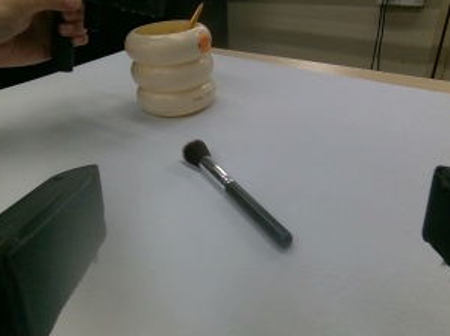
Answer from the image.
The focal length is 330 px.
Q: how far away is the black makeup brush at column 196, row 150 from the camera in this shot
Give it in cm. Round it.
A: Roughly 31 cm
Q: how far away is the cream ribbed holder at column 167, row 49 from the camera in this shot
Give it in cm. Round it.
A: Roughly 36 cm
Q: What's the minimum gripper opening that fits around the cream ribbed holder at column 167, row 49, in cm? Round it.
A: Roughly 10 cm
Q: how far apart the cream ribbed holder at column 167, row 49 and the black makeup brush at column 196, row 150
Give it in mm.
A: Roughly 125 mm
